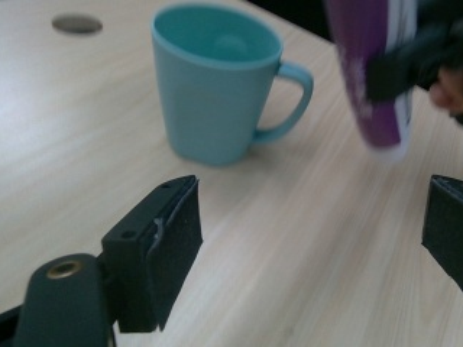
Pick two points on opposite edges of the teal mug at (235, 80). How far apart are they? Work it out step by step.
Physical size ≈ 10.4 cm
Endpoints: (159, 89), (309, 72)
Size in the image = √((309 − 159)² + (89 − 72)²) = 151 px
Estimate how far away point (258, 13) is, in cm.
47.6
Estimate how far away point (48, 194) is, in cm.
21.0
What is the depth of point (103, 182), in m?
0.226
